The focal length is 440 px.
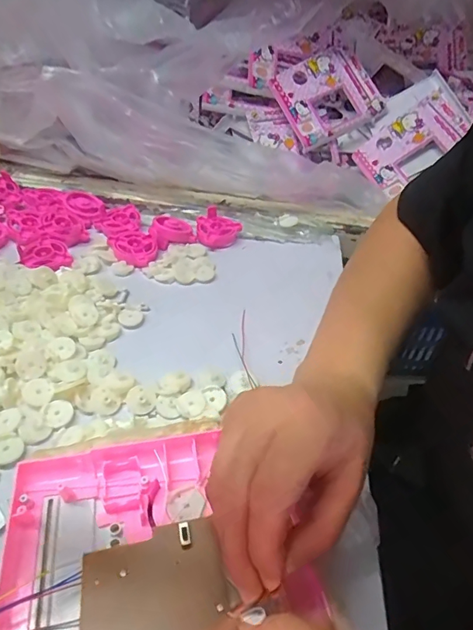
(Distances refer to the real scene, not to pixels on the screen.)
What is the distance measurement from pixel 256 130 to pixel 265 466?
527mm

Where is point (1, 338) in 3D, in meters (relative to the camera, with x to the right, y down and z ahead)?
(-0.201, 0.020, 0.380)

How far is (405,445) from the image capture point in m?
0.358

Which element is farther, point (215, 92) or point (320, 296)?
point (215, 92)

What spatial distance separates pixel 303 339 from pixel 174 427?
6.77 inches

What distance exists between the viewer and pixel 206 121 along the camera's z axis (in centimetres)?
65.8

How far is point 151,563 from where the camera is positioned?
0.777ft

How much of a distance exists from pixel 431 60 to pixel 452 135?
196 millimetres

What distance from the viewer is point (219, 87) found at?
62.3cm

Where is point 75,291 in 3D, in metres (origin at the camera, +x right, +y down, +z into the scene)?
(-0.156, -0.022, 0.429)

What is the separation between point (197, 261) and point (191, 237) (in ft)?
0.140

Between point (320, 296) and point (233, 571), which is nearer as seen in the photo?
point (233, 571)

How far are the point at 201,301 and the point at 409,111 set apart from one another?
0.415 meters

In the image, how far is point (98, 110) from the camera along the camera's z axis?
1.773 ft

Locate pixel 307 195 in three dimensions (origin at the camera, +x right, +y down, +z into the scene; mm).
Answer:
(89, -150, 557)

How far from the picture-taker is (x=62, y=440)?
0.325 meters

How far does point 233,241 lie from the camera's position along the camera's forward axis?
1.752 ft

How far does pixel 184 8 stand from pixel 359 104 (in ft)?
0.897

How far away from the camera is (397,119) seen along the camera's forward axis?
0.613m

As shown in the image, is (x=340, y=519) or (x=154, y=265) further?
(x=154, y=265)

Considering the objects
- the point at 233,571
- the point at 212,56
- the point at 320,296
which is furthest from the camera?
the point at 212,56

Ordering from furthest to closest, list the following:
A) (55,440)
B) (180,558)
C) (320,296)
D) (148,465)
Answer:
(320,296)
(55,440)
(148,465)
(180,558)

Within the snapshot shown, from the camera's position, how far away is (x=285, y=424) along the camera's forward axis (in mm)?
210
